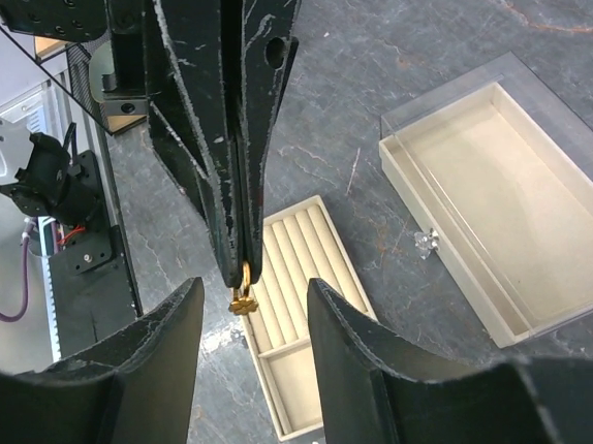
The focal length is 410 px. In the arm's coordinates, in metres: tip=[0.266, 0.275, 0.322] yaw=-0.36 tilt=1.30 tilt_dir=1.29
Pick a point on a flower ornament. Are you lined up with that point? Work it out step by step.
Flower ornament: pixel (243, 300)
Going straight down, the gripper lands at: (255, 288)
Error right in the picture: about -0.005 m
Error up in the picture: about -0.005 m
Picture right, in the arm's axes = (cos(yaw), sin(yaw)) = (cos(-0.36), sin(-0.36)) = (0.936, -0.352)
Picture up, in the arm's axes = (-sin(yaw), cos(yaw)) = (0.352, 0.936)
Move = error right * picture right + error up * picture up = -0.005 * (0.936, -0.352) + (-0.005) * (0.352, 0.936) = (-0.006, -0.003) m
Target = tip + move = (0.266, 0.275) + (-0.006, -0.003) = (0.260, 0.272) m
Length of the move = sqrt((-0.006)^2 + (-0.003)^2) = 0.007 m
Lined up (within 0.02 m)? 0.007 < 0.02, so yes
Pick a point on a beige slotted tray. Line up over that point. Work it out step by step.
Beige slotted tray: pixel (316, 254)
Going straight down, the gripper lands at: (255, 288)
Error right in the picture: about -0.011 m, after correcting for the viewing angle (in raw pixels, the point is right of the landing spot)
Error up in the picture: about 0.121 m
Picture right, in the arm's axes = (cos(yaw), sin(yaw)) = (cos(-0.36), sin(-0.36)) = (0.936, -0.352)
Picture up, in the arm's axes = (-sin(yaw), cos(yaw)) = (0.352, 0.936)
Move = error right * picture right + error up * picture up = -0.011 * (0.936, -0.352) + 0.121 * (0.352, 0.936) = (0.032, 0.117) m
Target = tip + move = (0.266, 0.275) + (0.032, 0.117) = (0.298, 0.392) m
Length of the move = sqrt(0.032^2 + 0.117^2) = 0.121 m
Lined up before moving (within 0.02 m)? 0.121 >= 0.02, so no
